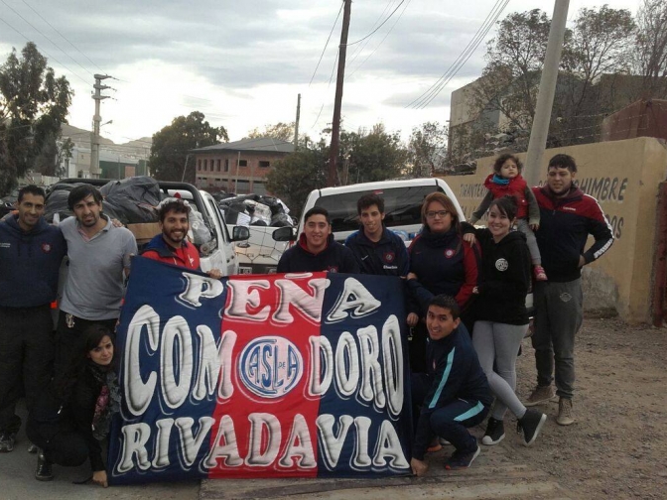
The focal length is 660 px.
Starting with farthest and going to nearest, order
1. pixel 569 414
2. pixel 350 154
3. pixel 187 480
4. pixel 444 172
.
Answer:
pixel 350 154, pixel 444 172, pixel 569 414, pixel 187 480

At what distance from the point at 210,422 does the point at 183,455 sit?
0.92 feet

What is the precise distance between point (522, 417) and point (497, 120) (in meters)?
29.6

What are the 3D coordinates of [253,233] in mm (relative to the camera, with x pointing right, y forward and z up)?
(-1652, 13685, 338)

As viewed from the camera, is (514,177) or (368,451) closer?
(368,451)

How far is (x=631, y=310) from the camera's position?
29.7 feet

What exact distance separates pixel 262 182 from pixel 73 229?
70925 millimetres

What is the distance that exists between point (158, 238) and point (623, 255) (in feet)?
22.1

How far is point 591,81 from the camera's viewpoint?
23.6 metres

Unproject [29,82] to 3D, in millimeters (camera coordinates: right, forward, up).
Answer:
(-21242, 45908, 11678)

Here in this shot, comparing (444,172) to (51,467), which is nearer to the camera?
(51,467)

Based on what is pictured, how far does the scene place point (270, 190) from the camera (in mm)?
39425

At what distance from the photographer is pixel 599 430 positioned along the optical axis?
5.45 metres

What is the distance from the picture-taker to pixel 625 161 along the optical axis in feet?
31.1

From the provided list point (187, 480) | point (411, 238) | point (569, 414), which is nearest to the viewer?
point (187, 480)

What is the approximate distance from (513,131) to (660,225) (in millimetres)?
13855

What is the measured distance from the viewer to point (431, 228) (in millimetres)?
5018

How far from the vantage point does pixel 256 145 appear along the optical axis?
79125 mm

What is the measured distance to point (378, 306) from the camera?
16.7 ft

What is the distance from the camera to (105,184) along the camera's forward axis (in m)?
7.87

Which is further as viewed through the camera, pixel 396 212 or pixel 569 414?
pixel 396 212

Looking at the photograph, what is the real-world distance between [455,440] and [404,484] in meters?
0.45

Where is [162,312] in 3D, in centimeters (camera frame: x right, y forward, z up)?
(-125, 483, -45)
